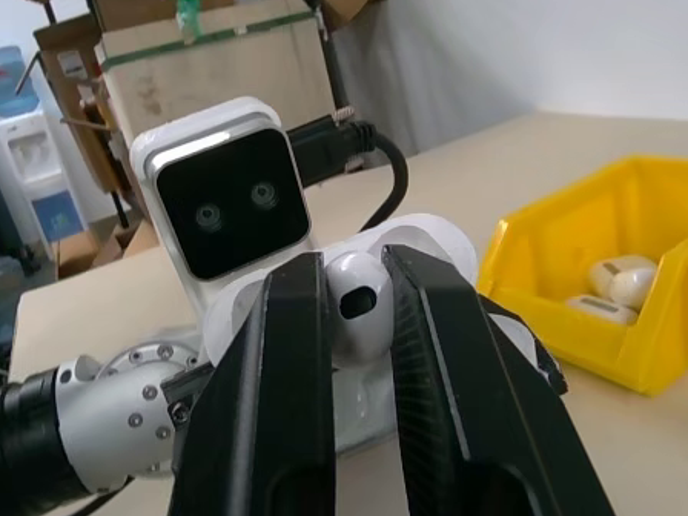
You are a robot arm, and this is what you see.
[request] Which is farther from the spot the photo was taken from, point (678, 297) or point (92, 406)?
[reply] Point (678, 297) is farther.
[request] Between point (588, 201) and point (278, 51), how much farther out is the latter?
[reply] Approximately 650 millimeters.
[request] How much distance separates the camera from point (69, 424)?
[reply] The camera is 223 millimeters from point (69, 424).
